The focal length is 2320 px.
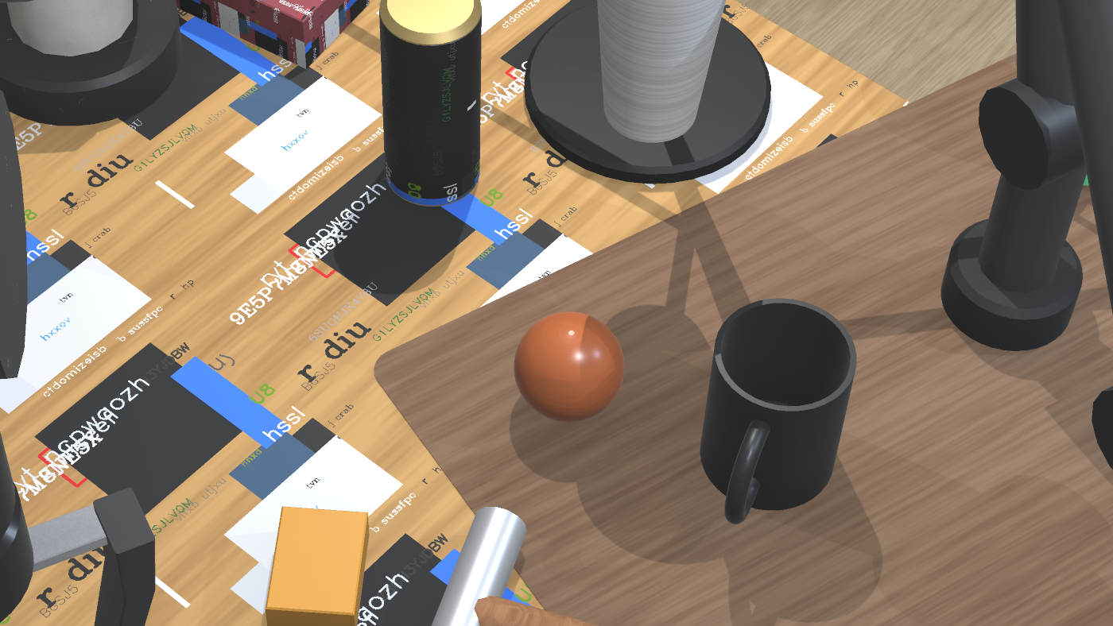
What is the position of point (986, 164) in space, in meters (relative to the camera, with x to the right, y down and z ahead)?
(0.246, -0.085, 1.322)

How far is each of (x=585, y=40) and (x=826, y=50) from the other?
1.255 m

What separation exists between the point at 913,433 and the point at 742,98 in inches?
9.36

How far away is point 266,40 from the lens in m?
1.352

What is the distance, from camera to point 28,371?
3.964ft

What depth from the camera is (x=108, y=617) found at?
0.911 meters

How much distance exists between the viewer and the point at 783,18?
259.8 centimetres

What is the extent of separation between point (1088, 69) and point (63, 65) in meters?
0.574

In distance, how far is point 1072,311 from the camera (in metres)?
1.242

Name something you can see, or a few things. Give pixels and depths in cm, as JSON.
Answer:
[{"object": "can", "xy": [431, 98], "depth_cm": 121.5}, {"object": "ball", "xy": [569, 367], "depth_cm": 115.7}]

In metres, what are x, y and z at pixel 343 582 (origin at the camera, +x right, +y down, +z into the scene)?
(-0.102, 0.129, 1.109)

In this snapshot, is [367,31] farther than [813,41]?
No

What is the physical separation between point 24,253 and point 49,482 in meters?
0.444

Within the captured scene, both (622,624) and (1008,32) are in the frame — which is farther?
(1008,32)

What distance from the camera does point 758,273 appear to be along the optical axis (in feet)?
4.152

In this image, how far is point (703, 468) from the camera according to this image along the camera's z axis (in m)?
1.184

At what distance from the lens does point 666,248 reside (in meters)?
1.275
